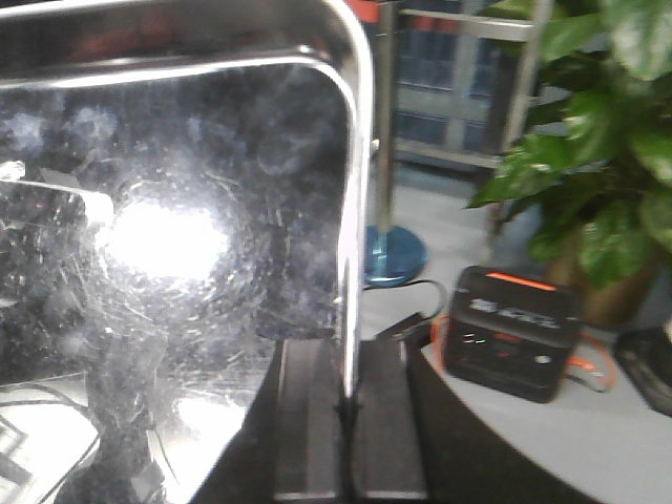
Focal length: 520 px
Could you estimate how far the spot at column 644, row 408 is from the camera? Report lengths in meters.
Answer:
about 1.114 m
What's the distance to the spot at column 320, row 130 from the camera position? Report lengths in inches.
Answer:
about 6.7 in
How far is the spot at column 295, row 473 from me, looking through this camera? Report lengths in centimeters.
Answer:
about 8.0 cm
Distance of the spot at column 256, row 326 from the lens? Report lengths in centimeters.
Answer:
about 17.3 cm
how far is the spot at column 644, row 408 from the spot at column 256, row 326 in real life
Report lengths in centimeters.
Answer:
about 120.8 cm
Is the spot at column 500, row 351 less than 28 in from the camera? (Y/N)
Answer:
N
